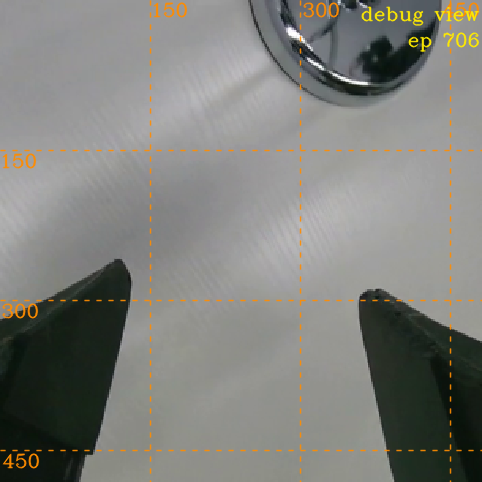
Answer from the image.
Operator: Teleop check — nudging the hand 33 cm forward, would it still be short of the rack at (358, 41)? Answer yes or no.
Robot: No
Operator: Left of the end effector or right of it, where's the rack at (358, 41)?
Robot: Right
